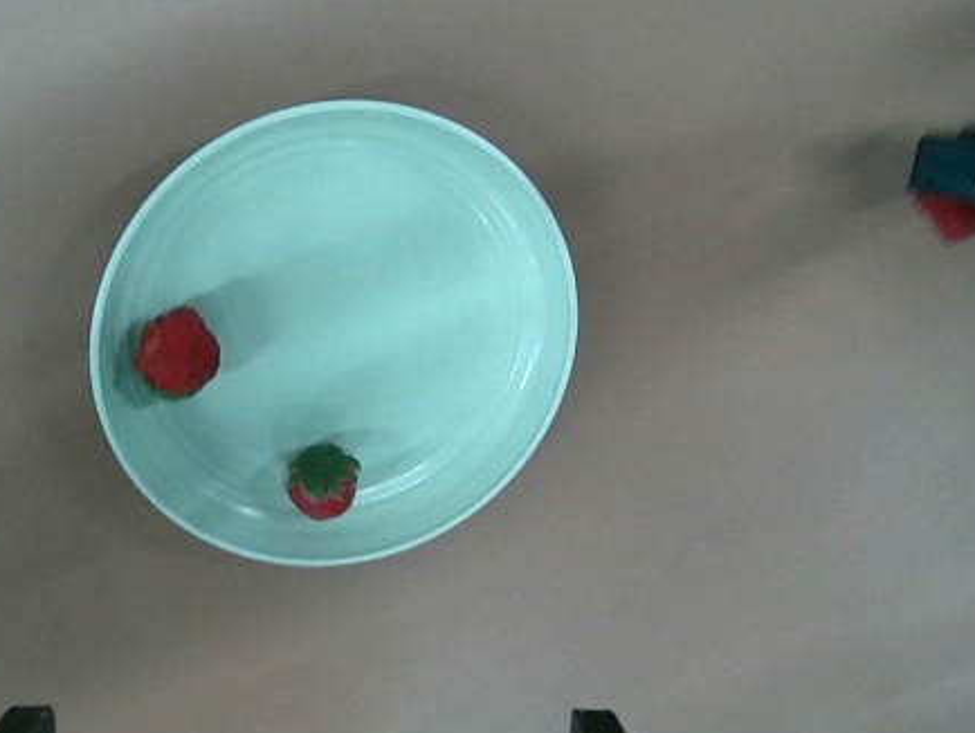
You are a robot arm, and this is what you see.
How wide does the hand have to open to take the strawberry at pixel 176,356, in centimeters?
3.0 centimeters
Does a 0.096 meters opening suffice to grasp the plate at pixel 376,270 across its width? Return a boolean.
false
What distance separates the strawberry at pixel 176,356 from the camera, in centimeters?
32.9 centimeters
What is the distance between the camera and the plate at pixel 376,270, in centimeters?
35.9 centimeters
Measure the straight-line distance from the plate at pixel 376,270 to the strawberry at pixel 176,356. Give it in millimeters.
89 millimeters
